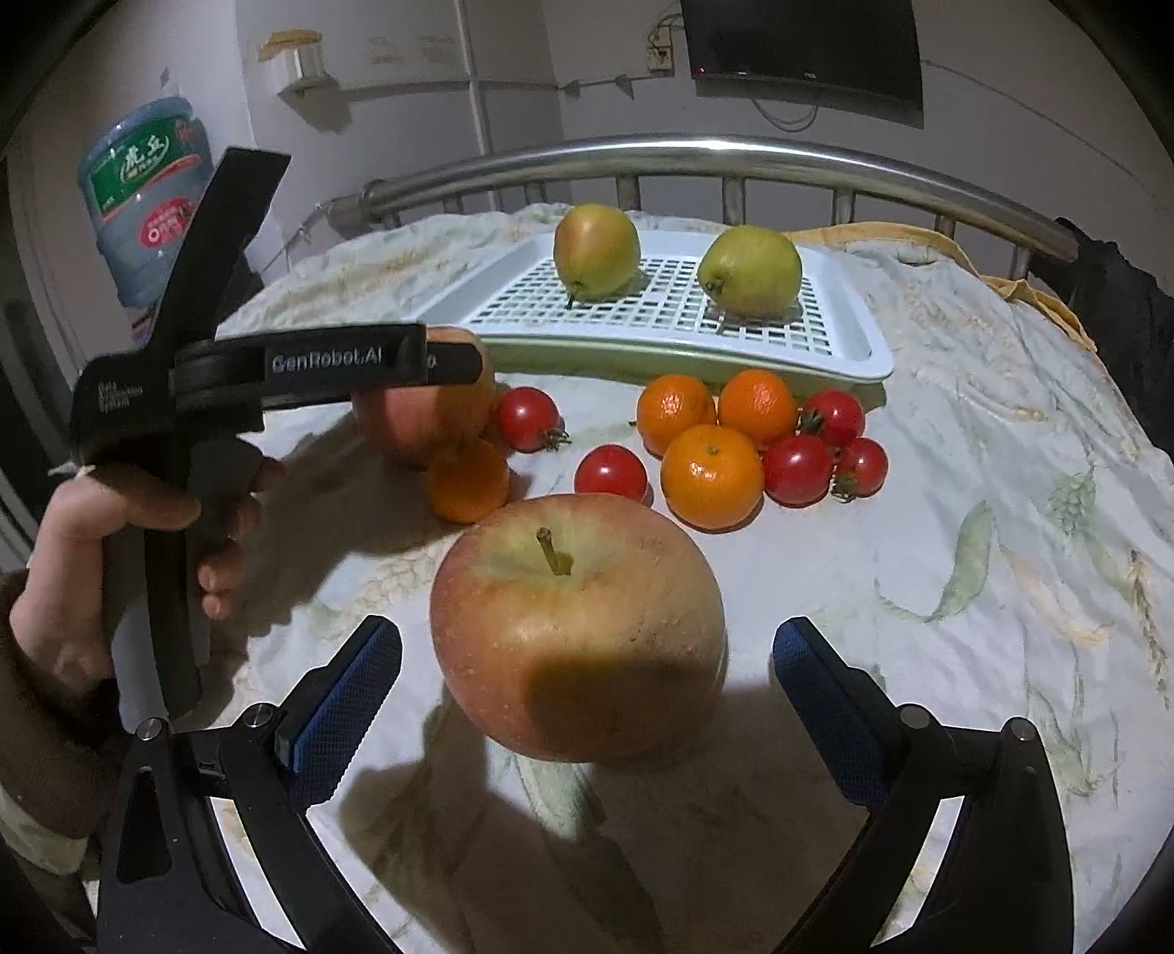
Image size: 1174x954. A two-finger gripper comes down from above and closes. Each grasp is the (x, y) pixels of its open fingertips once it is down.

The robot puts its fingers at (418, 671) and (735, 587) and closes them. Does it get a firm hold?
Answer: Yes

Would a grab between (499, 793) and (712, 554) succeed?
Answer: Yes

